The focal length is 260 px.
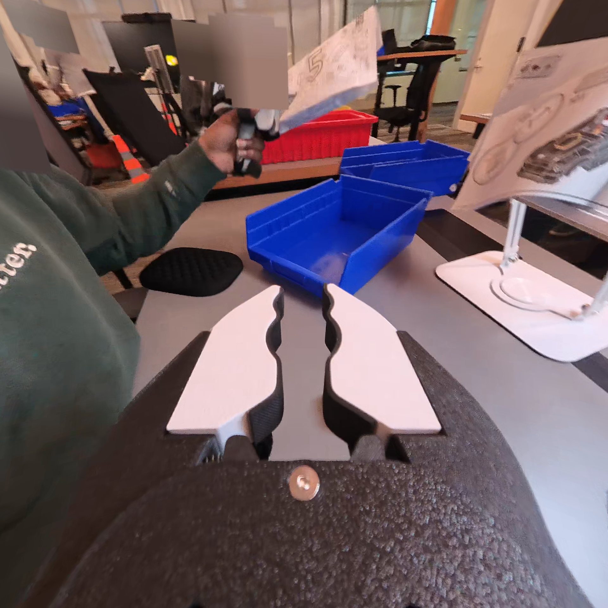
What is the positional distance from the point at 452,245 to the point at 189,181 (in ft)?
1.709

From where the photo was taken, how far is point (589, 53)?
25.0 centimetres

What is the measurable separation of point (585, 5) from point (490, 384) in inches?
17.09

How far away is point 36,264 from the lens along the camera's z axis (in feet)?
0.813

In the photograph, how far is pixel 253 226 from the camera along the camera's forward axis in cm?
45.2

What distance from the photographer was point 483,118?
171.3 cm

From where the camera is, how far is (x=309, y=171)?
789 millimetres

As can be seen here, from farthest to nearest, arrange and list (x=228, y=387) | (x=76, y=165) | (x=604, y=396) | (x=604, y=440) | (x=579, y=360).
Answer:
(x=76, y=165)
(x=579, y=360)
(x=604, y=396)
(x=604, y=440)
(x=228, y=387)

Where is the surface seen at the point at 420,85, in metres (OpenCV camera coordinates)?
(1.348, -2.532, 2.954)

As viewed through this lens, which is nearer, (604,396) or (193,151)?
(604,396)

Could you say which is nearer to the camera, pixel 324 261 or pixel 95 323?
pixel 95 323

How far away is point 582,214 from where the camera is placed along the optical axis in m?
0.260

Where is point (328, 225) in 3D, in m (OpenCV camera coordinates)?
(0.059, -0.187, 0.609)

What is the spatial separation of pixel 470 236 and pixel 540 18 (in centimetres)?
533.3

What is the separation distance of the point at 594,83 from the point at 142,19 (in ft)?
20.806

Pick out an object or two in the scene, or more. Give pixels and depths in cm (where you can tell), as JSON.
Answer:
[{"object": "bag", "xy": [335, 72], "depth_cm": 35.3}, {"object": "grey table", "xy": [460, 378]}, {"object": "instruction sheet", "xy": [539, 125], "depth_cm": 27.2}, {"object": "white stand", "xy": [513, 302], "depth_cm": 38.4}, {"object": "empty blue bin", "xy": [378, 256], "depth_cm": 41.8}, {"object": "green sleeve", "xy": [146, 206], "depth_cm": 44.6}]

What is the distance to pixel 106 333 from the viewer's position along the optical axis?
0.306 metres

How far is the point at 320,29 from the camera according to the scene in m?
4.881
